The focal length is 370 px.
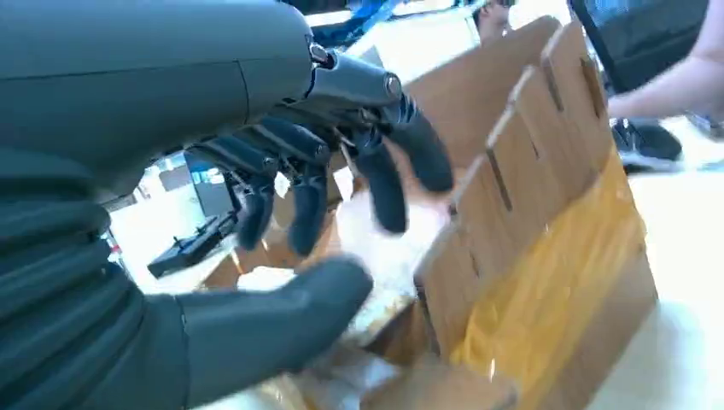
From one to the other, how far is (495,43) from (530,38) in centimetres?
1.8

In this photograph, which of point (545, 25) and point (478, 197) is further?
point (545, 25)

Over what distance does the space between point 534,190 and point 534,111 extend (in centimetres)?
2.9

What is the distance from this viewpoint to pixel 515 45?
0.567 feet

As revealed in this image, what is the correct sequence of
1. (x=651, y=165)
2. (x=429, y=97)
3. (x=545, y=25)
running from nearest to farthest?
1. (x=545, y=25)
2. (x=429, y=97)
3. (x=651, y=165)

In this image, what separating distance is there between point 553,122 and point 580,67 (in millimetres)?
33

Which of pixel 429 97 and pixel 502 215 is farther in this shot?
pixel 429 97

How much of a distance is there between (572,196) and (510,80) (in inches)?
2.86

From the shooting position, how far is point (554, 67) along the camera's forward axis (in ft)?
0.457

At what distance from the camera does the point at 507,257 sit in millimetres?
119

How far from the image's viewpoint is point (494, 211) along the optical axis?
116 millimetres

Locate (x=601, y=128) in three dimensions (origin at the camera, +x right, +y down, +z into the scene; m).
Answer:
(0.099, -0.033, 0.154)

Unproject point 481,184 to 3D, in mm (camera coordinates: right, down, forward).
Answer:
(35, -7, 113)

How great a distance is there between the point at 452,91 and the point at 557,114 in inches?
3.26

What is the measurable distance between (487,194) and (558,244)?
41mm

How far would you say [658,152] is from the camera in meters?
0.305

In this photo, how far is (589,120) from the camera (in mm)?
150

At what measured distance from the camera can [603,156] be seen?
15.4 cm

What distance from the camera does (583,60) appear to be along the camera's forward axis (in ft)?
0.490

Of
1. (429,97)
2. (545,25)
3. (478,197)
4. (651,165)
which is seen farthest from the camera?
(651,165)

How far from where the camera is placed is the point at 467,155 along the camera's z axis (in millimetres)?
220

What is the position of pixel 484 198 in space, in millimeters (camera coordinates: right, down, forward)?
(36, -3, 113)

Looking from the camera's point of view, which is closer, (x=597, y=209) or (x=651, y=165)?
(x=597, y=209)
